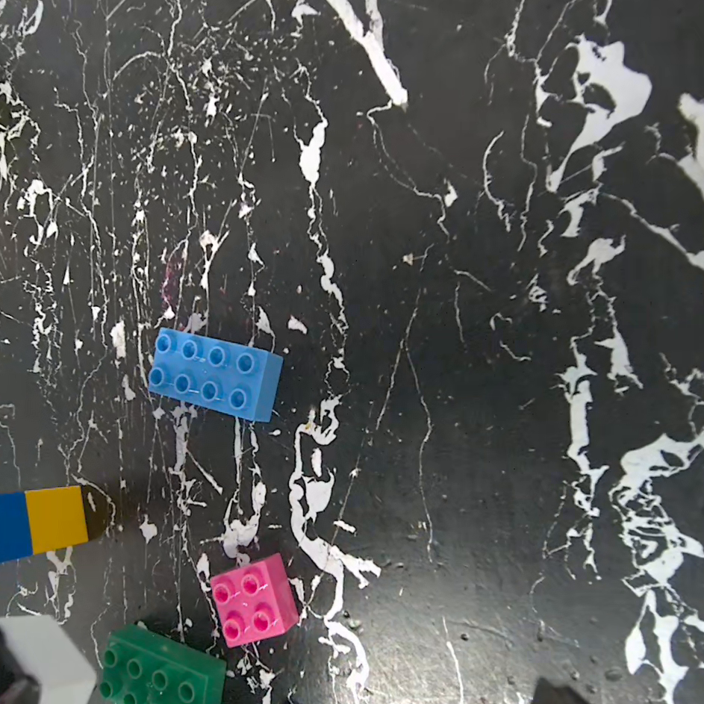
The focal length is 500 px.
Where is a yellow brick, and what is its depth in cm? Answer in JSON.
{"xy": [55, 506], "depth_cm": 28.1}
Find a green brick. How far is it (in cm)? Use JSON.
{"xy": [160, 677], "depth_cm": 25.0}
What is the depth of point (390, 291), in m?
0.231
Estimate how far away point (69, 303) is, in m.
0.308
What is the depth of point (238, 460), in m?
0.260
